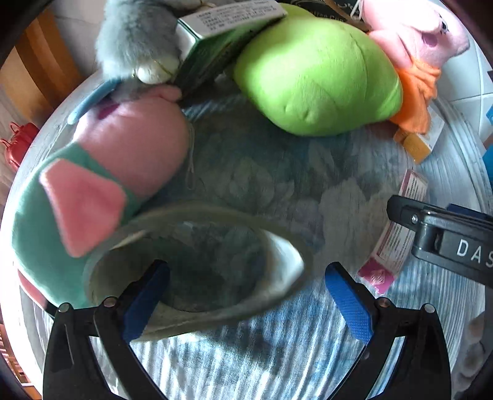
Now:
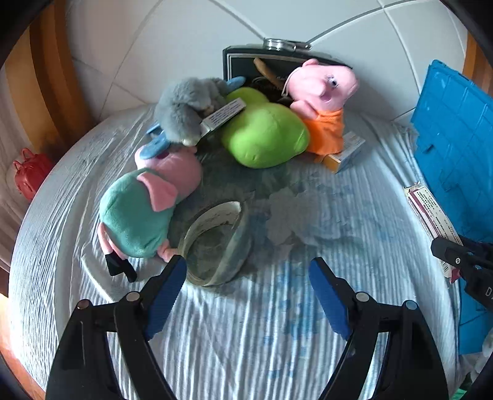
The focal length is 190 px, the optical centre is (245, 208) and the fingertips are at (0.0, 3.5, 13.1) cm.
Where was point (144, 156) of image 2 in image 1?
[73, 117]
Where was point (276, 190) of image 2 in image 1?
[335, 183]
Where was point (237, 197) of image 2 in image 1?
[256, 192]
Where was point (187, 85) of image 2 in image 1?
out of view
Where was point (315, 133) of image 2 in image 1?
[407, 92]
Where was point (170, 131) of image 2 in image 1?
[106, 56]
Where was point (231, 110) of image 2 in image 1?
[255, 11]
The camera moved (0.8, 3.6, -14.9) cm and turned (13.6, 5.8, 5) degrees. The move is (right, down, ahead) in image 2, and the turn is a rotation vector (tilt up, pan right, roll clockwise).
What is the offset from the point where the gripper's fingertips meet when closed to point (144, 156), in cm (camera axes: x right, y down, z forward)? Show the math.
Same point in image 1: (73, 117)
Lens distortion: too large to triangulate
Depth: about 22.6 cm
Right of the camera: about -13.8 cm
Down from the camera: about -7.1 cm
Offset = (right, down, depth) - fingertips = (-13.8, -7.1, 22.6) - (0.0, 3.5, 13.1) = (-13.8, -10.6, 9.5) cm
Between the fingers? no
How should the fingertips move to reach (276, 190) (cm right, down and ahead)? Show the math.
Same point in image 1: (335, 183)
Lens distortion: too large to triangulate
Depth: about 29.1 cm
Right of the camera = (x - centre x) * depth / focal length = (276 - 245) * 29.1 / 190 = 4.7 cm
Down from the camera = (y - centre y) * depth / focal length = (190 - 208) * 29.1 / 190 = -2.8 cm
Offset = (right, down, depth) - fingertips = (4.7, -2.8, 29.1) - (0.0, 3.5, 13.1) = (4.7, -6.3, 16.0) cm
Between the fingers? no
